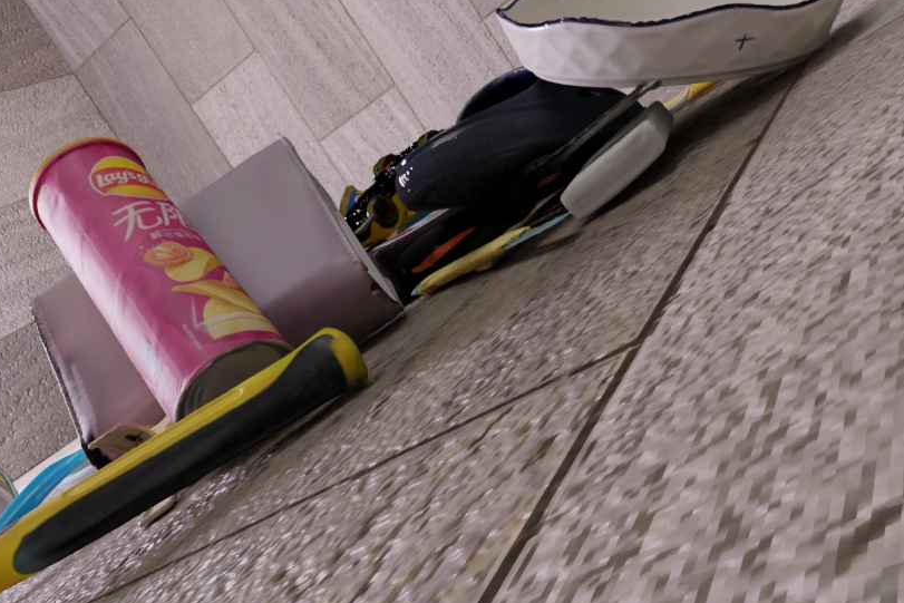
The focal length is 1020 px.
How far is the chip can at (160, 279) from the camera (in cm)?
56.3
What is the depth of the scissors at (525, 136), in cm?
59.7
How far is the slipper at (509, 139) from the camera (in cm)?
67.0
